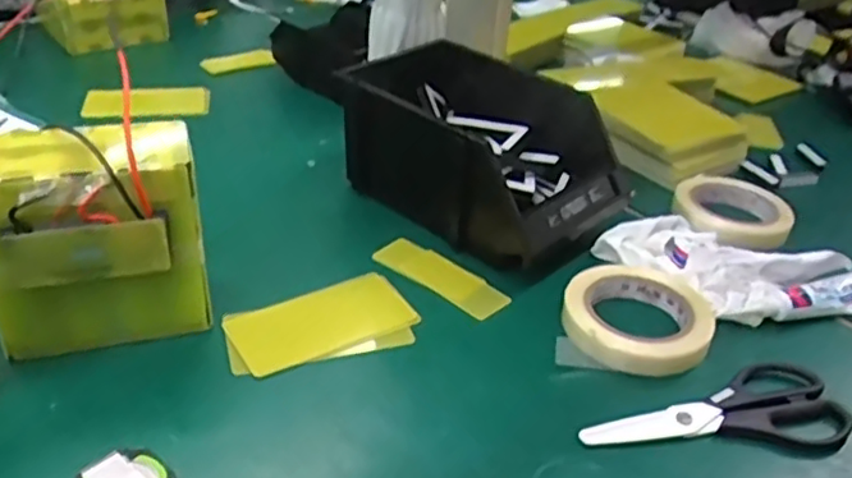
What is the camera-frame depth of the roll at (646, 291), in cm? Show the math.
Edges: (560, 320), (715, 320)
Actual span across the view ~ 12.4 cm
Span in the image = 715 - 560 = 155 px
Focal length ~ 750 px
Distance = focal length * actual span / span in the image = 750 * 12.4 / 155 = 60.0 cm
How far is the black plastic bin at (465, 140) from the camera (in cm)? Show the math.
Edges: (342, 103), (625, 207)
Actual span across the view ~ 28.8 cm
Span in the image = sqrt((625 - 342)**2 + (207 - 103)**2) = 302 px
Distance = focal length * actual span / span in the image = 750 * 28.8 / 302 = 71.5 cm
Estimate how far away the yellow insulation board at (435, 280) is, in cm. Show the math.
Edges: (386, 245), (500, 310)
Actual span across the view ~ 11.3 cm
Span in the image = sqrt((500 - 386)**2 + (310 - 245)**2) = 131 px
Distance = focal length * actual span / span in the image = 750 * 11.3 / 131 = 64.7 cm
